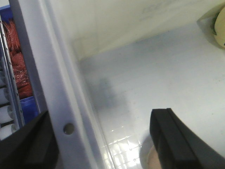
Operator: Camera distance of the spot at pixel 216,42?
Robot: 35.0 cm.
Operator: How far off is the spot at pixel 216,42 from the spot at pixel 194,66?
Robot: 7.0 cm.
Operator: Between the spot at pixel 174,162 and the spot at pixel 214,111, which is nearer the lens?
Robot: The spot at pixel 174,162.
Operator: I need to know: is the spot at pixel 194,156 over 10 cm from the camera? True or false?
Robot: False.
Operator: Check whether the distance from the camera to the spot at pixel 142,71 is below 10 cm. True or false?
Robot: False.
